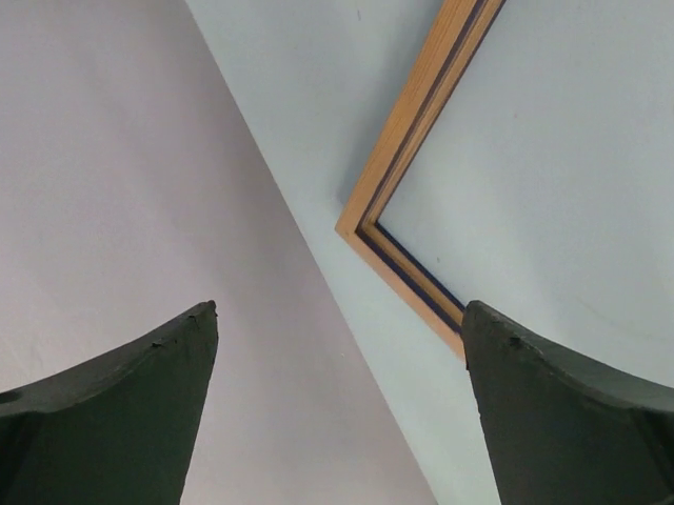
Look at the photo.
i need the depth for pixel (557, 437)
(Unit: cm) Its depth is about 8.3 centimetres.
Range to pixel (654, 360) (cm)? It's 23.9 centimetres away.
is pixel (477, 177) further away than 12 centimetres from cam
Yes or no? Yes.
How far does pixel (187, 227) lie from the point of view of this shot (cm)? Estimated at 40.4 centimetres.
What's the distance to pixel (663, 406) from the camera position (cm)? The depth is 6.2 centimetres.
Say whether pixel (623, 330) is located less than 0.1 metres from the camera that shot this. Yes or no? No.
